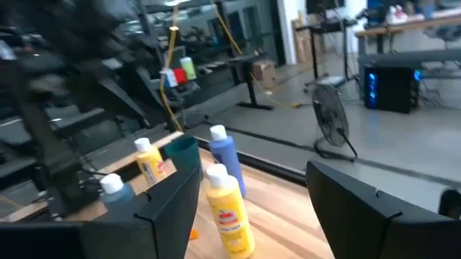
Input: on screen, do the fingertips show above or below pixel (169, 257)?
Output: above
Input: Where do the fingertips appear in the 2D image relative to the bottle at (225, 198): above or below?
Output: above
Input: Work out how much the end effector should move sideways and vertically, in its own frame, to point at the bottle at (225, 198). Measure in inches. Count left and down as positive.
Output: [+1.0, +5.7]
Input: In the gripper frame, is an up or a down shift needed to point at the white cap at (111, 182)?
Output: down
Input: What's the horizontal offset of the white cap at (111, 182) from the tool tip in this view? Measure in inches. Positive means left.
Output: +8.3
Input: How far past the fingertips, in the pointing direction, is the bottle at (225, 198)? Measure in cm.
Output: 17.1
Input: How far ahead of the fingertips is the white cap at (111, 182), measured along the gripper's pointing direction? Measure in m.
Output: 0.224
